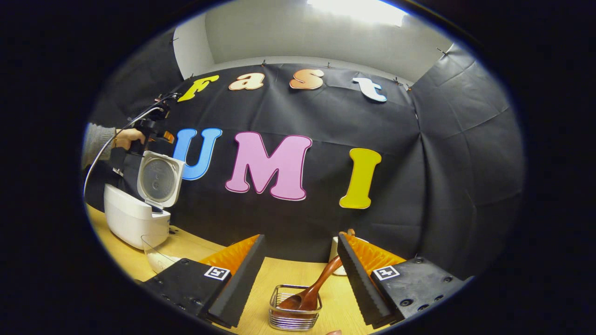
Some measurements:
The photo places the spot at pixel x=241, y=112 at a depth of 0.697 meters.
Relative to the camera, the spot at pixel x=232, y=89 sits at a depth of 0.751 meters.
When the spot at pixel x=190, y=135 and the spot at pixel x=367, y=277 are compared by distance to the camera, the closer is the spot at pixel x=367, y=277.
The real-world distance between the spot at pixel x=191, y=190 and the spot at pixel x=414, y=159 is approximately 1.179 meters.
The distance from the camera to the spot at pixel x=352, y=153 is 0.642 meters.
